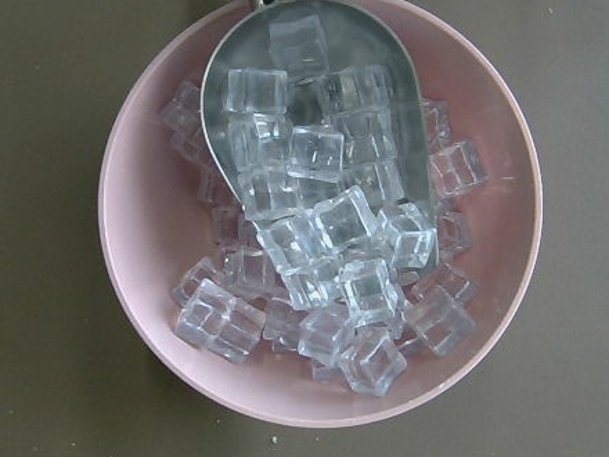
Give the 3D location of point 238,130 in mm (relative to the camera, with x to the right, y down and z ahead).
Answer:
(-31, -45, 297)

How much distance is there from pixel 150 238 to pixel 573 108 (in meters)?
0.260

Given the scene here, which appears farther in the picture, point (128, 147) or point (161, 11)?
point (161, 11)

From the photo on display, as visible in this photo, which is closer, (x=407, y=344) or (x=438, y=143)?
(x=407, y=344)

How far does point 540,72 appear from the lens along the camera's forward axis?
15.35 inches

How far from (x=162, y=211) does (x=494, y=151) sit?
0.170m

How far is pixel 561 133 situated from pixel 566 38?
0.058 meters

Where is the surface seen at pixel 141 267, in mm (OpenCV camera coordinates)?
(-78, 19, 306)

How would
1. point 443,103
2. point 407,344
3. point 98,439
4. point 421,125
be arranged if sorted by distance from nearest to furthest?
point 421,125 < point 407,344 < point 443,103 < point 98,439

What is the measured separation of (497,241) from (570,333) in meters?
0.106

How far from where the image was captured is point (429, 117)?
13.18 inches

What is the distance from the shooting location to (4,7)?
15.32 inches

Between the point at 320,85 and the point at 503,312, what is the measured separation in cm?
13.3

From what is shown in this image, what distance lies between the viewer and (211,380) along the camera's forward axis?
0.293 meters

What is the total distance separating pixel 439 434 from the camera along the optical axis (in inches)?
14.89

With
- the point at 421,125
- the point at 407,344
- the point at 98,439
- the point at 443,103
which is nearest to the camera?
the point at 421,125

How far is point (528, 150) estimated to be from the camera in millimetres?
286

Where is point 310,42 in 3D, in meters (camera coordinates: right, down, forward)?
(0.003, -0.085, 0.294)

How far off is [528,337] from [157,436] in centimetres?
22.8

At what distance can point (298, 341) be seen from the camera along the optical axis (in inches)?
12.65

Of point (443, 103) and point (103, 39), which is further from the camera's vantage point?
point (103, 39)

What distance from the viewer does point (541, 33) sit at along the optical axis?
1.282 feet

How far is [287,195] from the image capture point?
297mm
